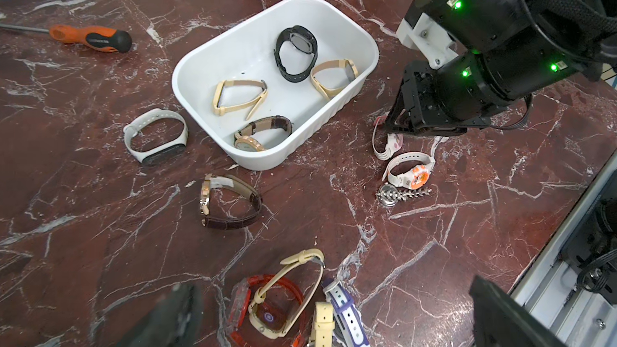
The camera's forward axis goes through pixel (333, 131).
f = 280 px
1. hey, could you tell me where the brown-strapped watch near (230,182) is compared to the gripper's fingertips? i'd like x, y, z in millimeters, with the camera's axes being x right, y down, z forward.
[-117, 2, 223]
